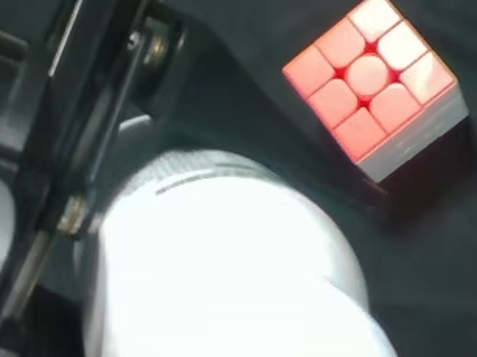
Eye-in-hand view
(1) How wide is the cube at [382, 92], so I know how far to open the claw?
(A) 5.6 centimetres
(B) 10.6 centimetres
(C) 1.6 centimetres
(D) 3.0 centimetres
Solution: (A) 5.6 centimetres
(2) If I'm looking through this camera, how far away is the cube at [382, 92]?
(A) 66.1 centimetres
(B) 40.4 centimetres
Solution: (B) 40.4 centimetres
